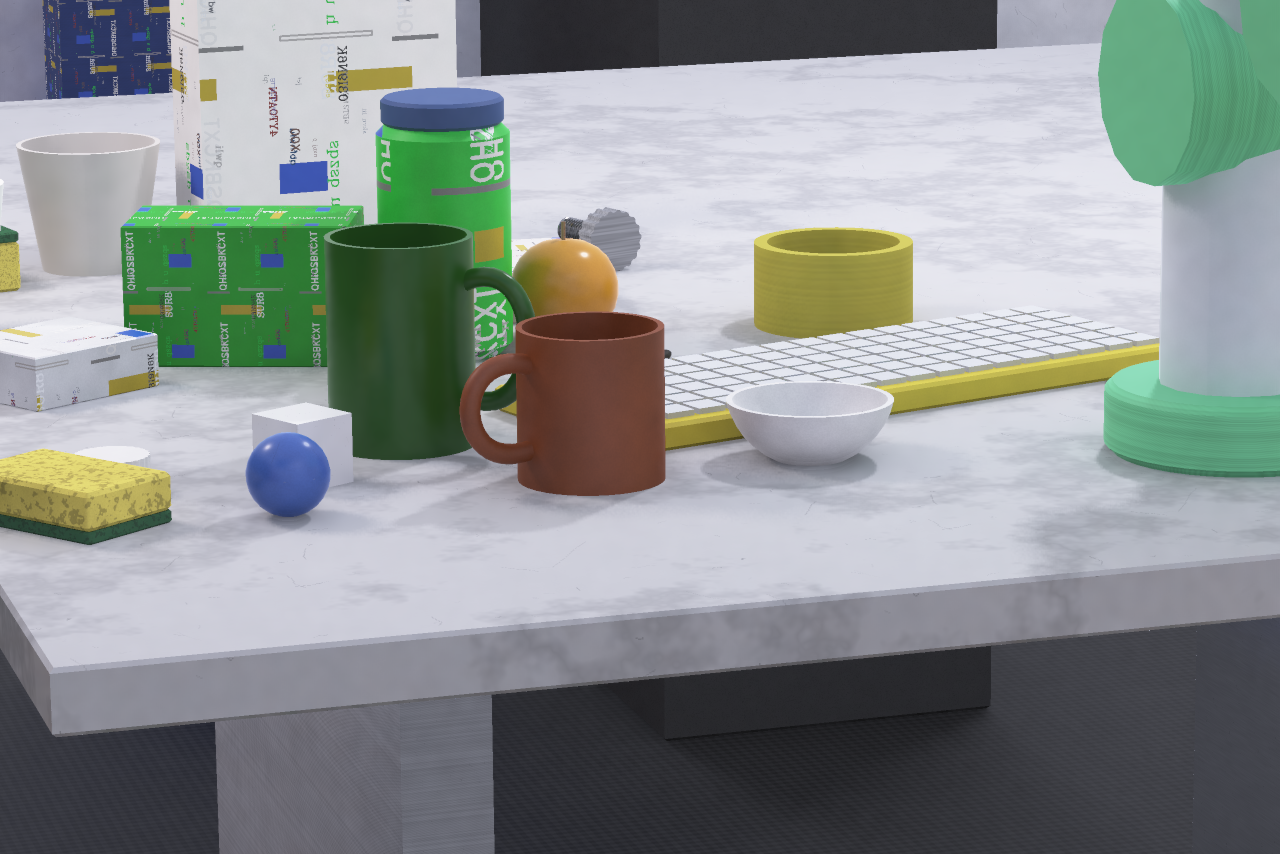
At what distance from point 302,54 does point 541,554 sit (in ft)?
2.466

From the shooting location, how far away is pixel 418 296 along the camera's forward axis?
206.1 centimetres

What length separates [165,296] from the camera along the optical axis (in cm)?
229.1

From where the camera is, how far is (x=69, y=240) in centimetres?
255.3

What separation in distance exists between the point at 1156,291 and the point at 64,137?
68.5 centimetres

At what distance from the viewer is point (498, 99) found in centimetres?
229.3

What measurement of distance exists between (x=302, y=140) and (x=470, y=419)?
632 millimetres

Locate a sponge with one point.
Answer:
(80, 496)

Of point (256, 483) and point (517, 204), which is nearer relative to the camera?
point (256, 483)

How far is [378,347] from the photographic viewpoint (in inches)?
81.36

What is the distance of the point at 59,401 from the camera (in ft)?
7.223

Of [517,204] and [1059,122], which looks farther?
[1059,122]

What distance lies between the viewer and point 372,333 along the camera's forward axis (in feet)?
6.777

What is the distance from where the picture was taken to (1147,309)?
243.0cm

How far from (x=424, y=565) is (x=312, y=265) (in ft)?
1.440

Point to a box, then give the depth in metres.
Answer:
(231,282), 2.287 metres

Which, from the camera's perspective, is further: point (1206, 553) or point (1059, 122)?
point (1059, 122)

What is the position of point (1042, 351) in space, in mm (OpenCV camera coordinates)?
(215, -40, 2237)

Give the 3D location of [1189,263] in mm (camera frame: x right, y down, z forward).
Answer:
(268, -80, 2037)
